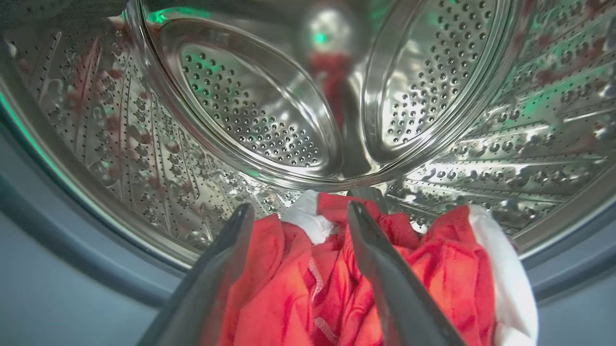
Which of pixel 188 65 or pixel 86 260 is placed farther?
pixel 188 65

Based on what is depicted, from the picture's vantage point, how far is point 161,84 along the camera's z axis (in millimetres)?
355

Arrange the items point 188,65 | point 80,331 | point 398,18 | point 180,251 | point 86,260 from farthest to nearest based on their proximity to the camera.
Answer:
point 188,65, point 398,18, point 180,251, point 86,260, point 80,331

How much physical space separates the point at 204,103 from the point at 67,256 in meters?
0.32

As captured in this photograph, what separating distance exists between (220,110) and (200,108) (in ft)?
0.11

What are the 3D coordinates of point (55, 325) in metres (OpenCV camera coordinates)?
(-0.116, 0.064, 0.099)

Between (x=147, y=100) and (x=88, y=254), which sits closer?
(x=88, y=254)

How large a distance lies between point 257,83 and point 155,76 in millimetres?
157

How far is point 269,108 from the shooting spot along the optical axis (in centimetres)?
38.6

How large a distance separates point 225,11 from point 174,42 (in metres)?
0.09

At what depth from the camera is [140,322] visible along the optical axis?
0.13 meters

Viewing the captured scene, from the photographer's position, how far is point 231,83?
0.37 meters

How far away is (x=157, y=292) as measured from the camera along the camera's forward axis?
14.5cm

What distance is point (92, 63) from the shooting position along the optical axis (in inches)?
10.16

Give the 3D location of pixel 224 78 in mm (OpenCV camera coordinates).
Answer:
(-134, -170, 366)

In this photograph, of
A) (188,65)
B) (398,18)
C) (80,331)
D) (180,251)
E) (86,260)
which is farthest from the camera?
(188,65)

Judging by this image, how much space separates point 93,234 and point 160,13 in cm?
32.3

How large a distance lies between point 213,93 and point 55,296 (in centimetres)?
34.4

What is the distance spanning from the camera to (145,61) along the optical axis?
0.33 metres

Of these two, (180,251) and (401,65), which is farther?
(401,65)

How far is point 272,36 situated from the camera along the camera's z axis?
32.5 centimetres

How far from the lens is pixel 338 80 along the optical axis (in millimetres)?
357

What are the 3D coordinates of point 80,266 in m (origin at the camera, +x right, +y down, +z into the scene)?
(-0.125, 0.044, 0.121)
